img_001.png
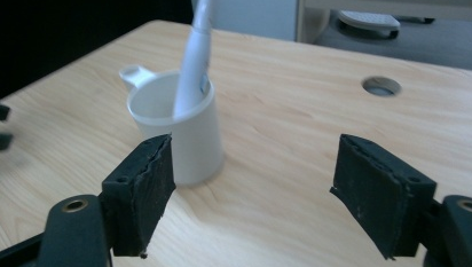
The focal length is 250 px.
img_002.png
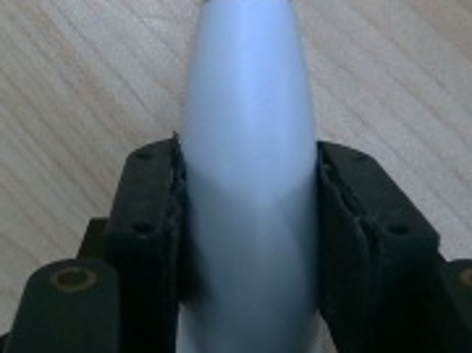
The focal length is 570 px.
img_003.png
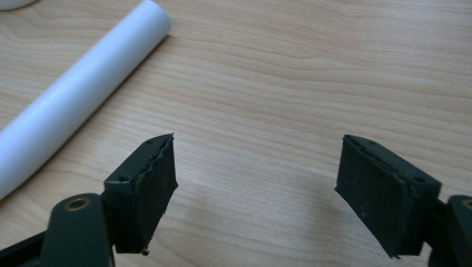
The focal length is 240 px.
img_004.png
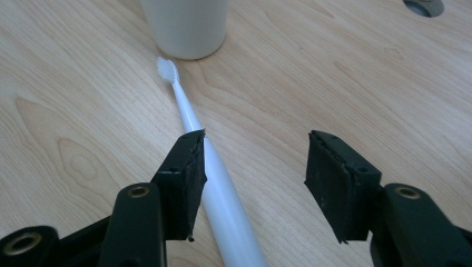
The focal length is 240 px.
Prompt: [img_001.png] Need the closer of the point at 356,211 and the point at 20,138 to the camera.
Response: The point at 356,211.

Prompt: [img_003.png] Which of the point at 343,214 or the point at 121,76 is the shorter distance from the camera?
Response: The point at 343,214.

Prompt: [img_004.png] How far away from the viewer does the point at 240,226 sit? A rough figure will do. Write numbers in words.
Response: Sixteen centimetres.

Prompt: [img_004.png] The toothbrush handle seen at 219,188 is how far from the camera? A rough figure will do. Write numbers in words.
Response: Seventeen centimetres.

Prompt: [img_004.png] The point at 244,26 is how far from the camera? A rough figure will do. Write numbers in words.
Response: Twenty-five centimetres.

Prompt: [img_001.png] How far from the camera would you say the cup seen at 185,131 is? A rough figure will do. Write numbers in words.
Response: Twenty-one centimetres.

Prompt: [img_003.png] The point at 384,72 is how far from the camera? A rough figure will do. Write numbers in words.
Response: Fifteen centimetres.

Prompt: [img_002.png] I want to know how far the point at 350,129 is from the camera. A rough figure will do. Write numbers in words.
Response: Eleven centimetres.

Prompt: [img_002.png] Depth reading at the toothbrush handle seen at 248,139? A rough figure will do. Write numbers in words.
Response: Nine centimetres.

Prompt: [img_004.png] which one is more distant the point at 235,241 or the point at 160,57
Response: The point at 160,57.

